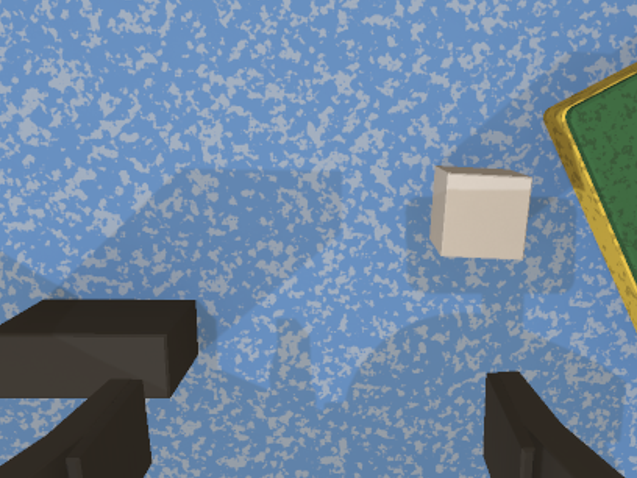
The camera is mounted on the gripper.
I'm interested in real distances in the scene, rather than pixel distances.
straight-line distance the spot at <537, 100> to the spot at <626, 403>:
127 millimeters
straight-line distance the block seen at <480, 213> to the spot at <509, 360>:
72 millimeters
straight-line distance the spot at <44, 83> to the spot at <191, 464>:
152 millimeters
straight-line distance the spot at <489, 180> to the spot at <455, 456>:
119 millimeters
further back: the spot at <44, 83> or the spot at <191, 464>:
the spot at <191, 464>
d_depth(the spot at <455, 456>, the spot at <489, 180>):
52 millimeters
viewer distance to the block seen at <480, 213>:
164 millimeters
depth reading for the spot at <509, 360>:
203 millimeters
